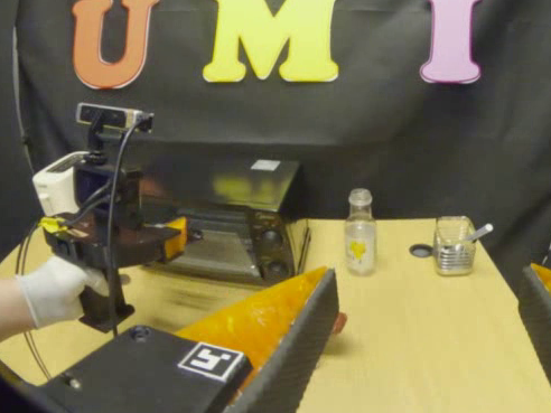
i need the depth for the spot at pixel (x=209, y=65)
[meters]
0.882 m.
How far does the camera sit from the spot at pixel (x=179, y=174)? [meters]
0.725 m.
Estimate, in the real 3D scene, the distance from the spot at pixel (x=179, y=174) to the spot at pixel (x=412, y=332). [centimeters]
54.0 cm.
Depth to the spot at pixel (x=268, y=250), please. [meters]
0.636 m.
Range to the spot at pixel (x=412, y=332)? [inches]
20.9 in.
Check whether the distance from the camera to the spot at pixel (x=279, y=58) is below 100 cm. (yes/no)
Yes.
